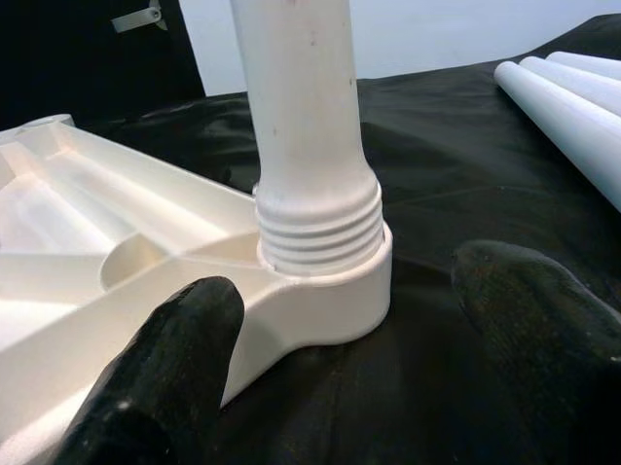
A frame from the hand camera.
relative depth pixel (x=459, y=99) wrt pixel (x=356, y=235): 35 cm.
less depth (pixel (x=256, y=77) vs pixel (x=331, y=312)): Pixel (x=256, y=77).
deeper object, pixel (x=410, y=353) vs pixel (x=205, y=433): Pixel (x=410, y=353).
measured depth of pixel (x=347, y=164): 12 cm.
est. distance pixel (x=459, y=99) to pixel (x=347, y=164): 42 cm.
